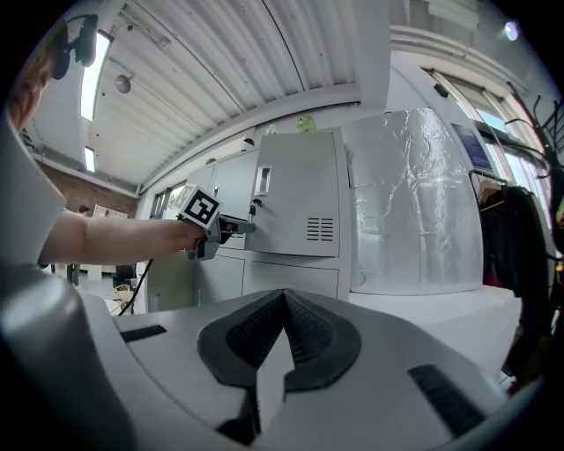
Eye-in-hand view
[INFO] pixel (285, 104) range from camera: 1034 mm.
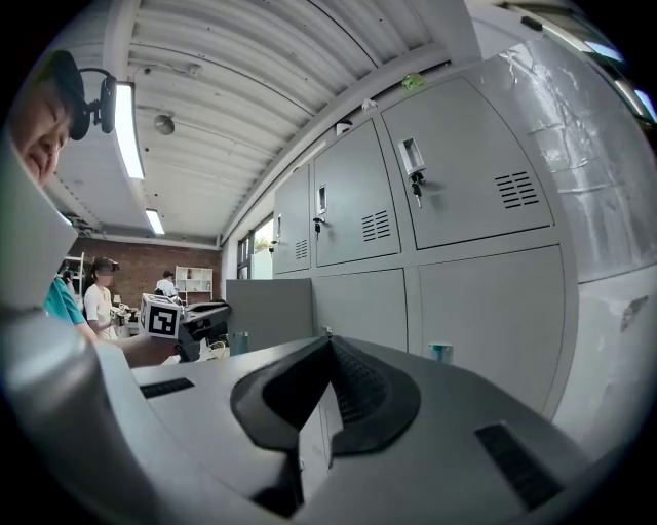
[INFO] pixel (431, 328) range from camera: 242 mm.
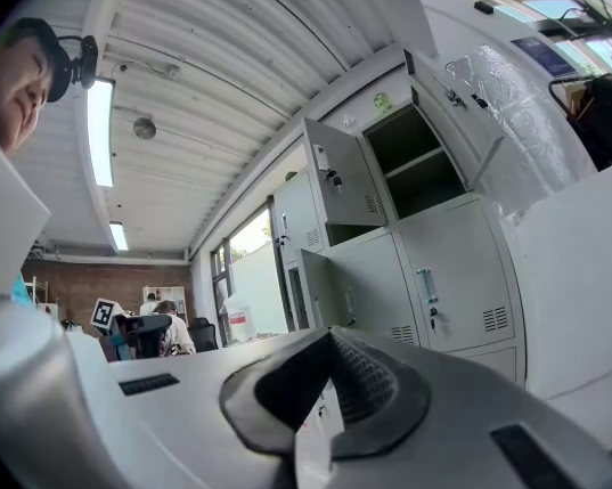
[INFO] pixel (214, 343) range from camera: 2619 mm.
